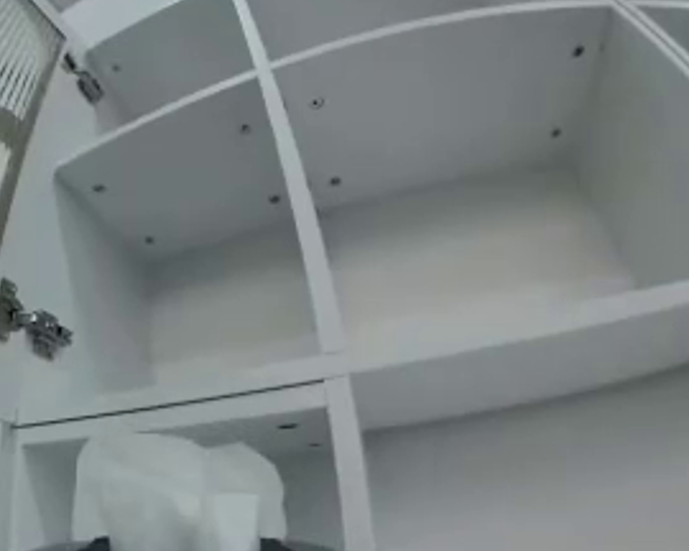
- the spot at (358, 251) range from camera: 55.7 cm
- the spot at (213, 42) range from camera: 62.6 cm
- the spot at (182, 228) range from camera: 54.5 cm
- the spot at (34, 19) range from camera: 42.1 cm
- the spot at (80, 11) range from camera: 109.9 cm
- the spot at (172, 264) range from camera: 58.0 cm
